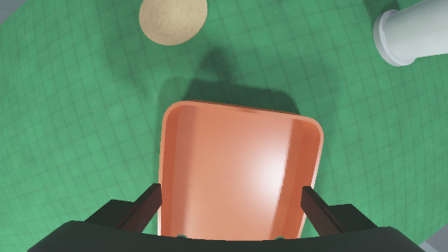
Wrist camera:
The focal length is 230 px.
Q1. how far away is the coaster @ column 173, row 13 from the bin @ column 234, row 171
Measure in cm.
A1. about 22.9 cm

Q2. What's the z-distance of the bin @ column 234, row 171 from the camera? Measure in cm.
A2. about 30.5 cm

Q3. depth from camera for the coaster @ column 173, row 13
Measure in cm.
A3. about 27.8 cm

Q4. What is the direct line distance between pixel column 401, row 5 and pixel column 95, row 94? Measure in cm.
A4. about 51.5 cm

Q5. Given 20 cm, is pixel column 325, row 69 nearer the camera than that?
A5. nope

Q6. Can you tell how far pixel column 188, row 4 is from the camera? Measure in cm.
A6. about 27.6 cm

